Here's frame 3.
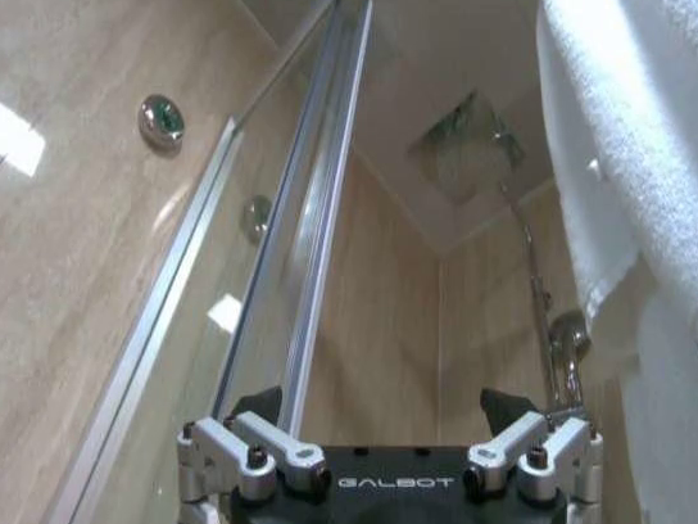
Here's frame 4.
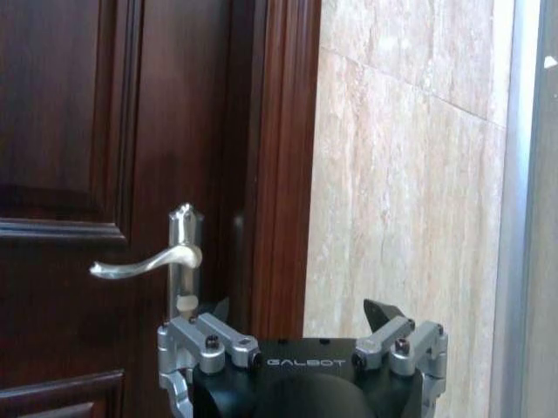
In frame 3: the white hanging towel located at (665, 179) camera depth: 24 centimetres
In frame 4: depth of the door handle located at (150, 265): 31 centimetres
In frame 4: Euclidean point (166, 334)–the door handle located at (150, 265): 19 centimetres
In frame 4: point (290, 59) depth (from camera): 32 centimetres
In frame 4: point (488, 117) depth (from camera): 53 centimetres
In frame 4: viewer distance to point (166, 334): 14 centimetres
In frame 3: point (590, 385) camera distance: 98 centimetres
